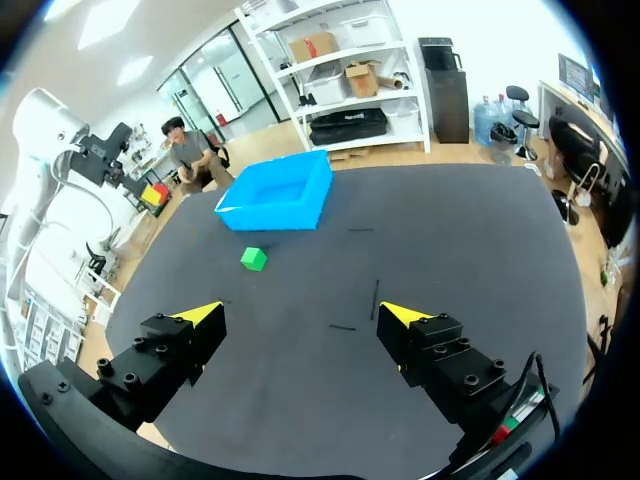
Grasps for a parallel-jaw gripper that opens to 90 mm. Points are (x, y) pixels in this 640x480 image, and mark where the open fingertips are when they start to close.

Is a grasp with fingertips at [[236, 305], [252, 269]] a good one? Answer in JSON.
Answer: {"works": false, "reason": "finger_hits_object"}

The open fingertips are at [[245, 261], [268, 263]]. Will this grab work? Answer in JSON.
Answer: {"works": true}

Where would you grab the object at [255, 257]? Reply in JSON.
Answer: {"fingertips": [[238, 270], [275, 249]]}

